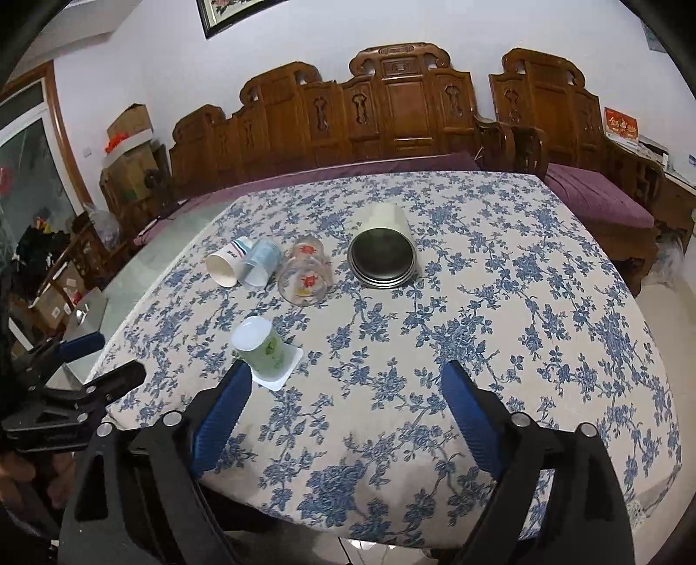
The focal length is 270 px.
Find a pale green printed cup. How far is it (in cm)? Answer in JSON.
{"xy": [259, 346], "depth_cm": 25.5}
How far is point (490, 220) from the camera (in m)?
0.446
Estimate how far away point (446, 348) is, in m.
0.275
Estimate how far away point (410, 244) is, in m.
0.347
